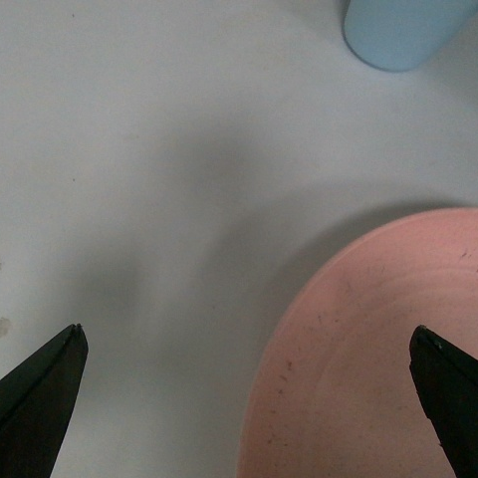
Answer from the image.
Operator: If the frame stays fixed, which way must the picture move to put the pink plate at (336, 410) in the centre, right or left?
Robot: left
Operator: Relative to the gripper in the camera image, which side does the light blue cup at (393, 35) leave unoccupied, left or right?
Robot: left
